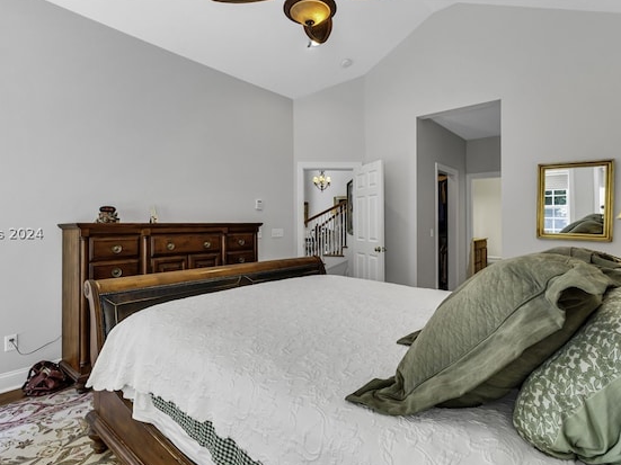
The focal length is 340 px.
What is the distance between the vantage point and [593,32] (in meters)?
2.98

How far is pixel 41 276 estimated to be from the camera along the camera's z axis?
2.71m

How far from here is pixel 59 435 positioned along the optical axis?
191 centimetres

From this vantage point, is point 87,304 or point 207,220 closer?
point 87,304

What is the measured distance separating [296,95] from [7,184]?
335 centimetres

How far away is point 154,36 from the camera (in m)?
3.30

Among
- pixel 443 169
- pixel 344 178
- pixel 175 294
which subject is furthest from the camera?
pixel 344 178

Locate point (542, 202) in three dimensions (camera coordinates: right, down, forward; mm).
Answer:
(2161, -284, 3213)

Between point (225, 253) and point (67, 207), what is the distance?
140cm

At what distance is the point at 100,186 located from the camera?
3021mm

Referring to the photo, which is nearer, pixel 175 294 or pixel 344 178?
pixel 175 294

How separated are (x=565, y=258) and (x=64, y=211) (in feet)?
10.9

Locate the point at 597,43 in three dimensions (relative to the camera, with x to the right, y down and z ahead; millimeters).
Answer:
(2456, -1619, 2957)

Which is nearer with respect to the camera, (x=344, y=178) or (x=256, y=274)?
(x=256, y=274)

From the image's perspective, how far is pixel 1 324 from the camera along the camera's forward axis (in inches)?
99.2

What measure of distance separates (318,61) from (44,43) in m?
2.64

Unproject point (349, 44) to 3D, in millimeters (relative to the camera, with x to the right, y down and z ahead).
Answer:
(448, -2152, 3917)

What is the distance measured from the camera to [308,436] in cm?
79

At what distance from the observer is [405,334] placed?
1.30 m

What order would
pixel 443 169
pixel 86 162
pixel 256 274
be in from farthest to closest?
pixel 443 169
pixel 86 162
pixel 256 274

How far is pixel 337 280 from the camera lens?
7.77ft

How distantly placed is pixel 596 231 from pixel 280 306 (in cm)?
298

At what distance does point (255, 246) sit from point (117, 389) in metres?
2.49
